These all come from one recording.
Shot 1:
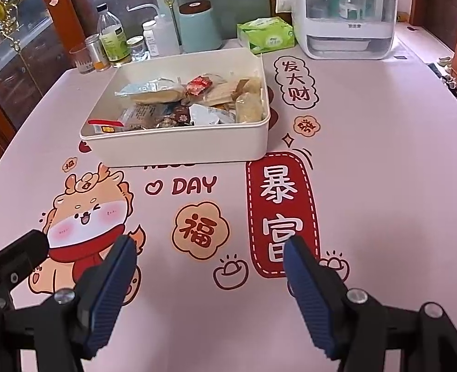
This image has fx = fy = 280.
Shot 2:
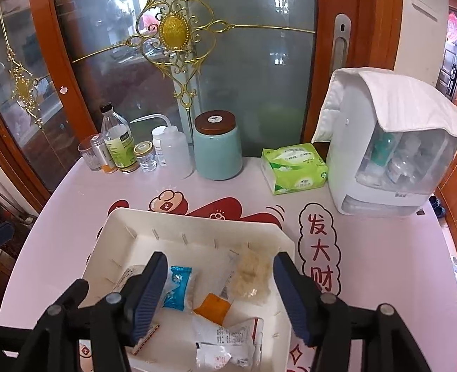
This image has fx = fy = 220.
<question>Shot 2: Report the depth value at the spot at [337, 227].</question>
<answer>40.3 cm</answer>
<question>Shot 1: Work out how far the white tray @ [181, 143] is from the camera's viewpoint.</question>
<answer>42.2 cm</answer>
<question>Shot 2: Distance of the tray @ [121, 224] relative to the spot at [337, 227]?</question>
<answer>43.2 cm</answer>
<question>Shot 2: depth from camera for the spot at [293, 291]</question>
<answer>8.4 cm</answer>
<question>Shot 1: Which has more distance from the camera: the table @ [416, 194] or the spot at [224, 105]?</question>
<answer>the spot at [224, 105]</answer>
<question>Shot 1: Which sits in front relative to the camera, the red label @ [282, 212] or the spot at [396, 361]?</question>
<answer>the spot at [396, 361]</answer>
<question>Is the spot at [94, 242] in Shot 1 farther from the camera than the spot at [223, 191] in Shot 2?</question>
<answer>no</answer>
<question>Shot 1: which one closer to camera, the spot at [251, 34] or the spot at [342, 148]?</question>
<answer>the spot at [342, 148]</answer>
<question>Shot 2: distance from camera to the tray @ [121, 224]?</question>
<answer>36.7 cm</answer>
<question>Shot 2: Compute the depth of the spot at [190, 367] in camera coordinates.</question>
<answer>23.8 cm</answer>
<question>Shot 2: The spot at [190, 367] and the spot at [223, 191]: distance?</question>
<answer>36.3 cm</answer>
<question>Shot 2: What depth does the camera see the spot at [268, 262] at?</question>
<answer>32.7 cm</answer>
